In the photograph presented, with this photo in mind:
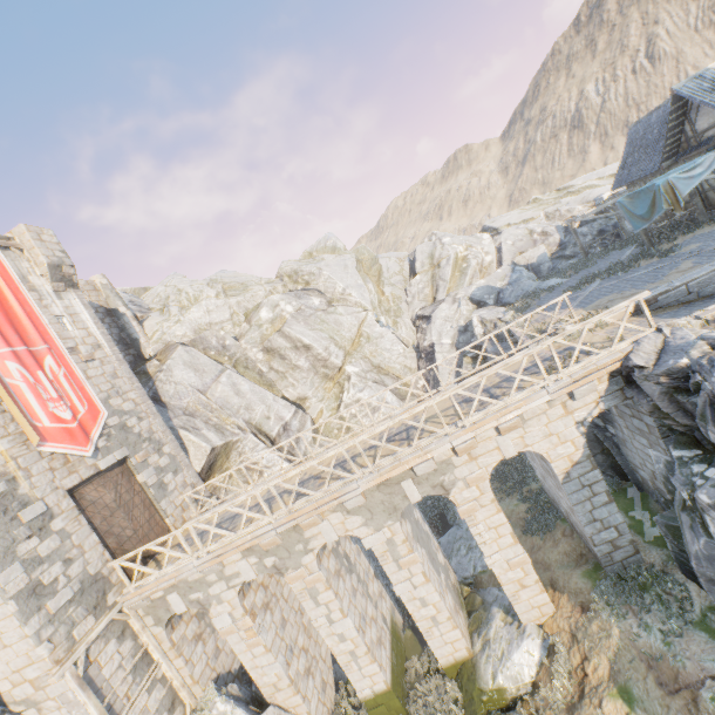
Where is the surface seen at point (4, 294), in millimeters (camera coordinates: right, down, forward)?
(-13283, -2368, 14262)

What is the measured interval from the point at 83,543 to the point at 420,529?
37.7ft

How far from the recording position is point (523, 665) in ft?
36.2

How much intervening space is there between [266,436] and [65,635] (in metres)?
13.2

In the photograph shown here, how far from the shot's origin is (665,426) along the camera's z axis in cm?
1000

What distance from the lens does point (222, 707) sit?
40.1 ft

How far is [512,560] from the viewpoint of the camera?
1138cm

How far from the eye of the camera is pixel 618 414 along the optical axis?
40.7ft

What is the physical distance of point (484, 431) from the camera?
35.7ft

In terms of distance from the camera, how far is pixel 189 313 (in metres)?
27.0

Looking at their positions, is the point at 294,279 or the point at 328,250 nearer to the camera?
the point at 294,279

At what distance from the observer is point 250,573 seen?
12.2 m

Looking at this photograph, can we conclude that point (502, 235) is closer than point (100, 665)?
No

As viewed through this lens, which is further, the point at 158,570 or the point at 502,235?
the point at 502,235

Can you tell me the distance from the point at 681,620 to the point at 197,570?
13598mm

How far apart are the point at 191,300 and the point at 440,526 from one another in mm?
23072

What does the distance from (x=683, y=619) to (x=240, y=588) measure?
12617 millimetres

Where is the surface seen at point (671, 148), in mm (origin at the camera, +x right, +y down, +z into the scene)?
(15806, -10559, 18667)

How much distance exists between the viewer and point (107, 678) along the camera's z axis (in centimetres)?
1128

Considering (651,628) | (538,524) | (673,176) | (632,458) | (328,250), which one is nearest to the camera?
(651,628)

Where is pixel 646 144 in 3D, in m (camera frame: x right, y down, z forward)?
(16.97, -12.51, 21.77)

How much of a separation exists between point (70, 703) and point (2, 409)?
29.0ft

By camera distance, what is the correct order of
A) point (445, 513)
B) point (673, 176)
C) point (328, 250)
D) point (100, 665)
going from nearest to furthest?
point (100, 665), point (673, 176), point (445, 513), point (328, 250)
